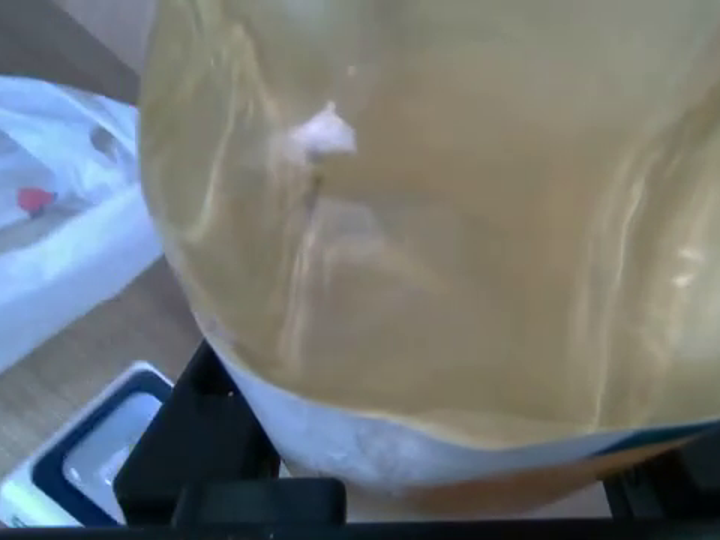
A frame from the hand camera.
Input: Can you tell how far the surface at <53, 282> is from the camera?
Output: 39 cm.
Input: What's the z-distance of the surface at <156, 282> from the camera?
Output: 43 cm.
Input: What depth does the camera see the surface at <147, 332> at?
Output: 40 cm.
